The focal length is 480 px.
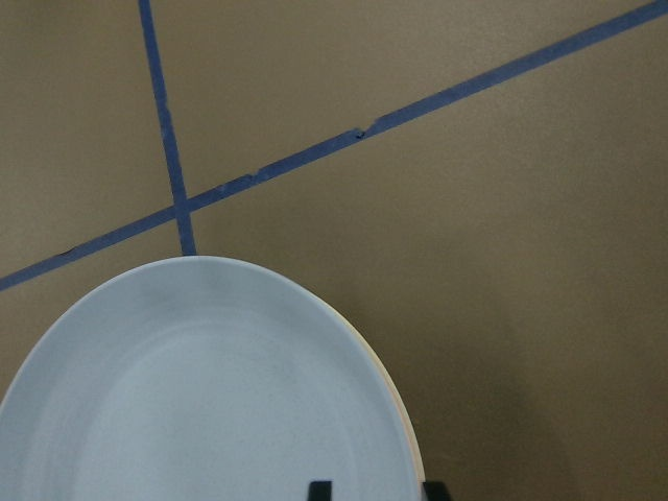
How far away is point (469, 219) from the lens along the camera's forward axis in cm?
26.3

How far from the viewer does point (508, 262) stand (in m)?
0.251

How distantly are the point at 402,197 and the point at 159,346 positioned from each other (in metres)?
0.160

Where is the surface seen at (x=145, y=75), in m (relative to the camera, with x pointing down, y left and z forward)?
(-0.131, 0.143, 0.364)

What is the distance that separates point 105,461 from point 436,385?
7.19 inches

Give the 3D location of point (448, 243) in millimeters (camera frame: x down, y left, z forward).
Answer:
(-3, -62, 263)

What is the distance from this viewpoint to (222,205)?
0.315 meters

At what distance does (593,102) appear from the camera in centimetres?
25.7

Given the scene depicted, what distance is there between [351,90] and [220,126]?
3.69 inches

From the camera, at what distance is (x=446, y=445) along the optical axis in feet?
0.780

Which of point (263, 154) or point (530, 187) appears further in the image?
point (263, 154)

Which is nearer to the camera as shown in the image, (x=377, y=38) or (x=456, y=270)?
(x=456, y=270)

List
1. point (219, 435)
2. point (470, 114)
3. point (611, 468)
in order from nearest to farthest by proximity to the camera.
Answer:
point (611, 468) < point (219, 435) < point (470, 114)

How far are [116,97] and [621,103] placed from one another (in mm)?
342

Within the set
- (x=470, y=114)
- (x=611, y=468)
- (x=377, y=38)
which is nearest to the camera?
(x=611, y=468)

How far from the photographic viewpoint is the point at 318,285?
27.9 centimetres

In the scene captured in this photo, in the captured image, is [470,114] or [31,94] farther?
[31,94]

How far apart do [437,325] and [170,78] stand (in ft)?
0.860

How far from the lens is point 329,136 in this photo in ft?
0.990

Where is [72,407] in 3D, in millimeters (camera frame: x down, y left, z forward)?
(87, 143, 262)

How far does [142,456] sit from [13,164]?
27.3cm

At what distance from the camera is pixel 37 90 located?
0.401 metres

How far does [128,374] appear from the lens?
10.51 inches
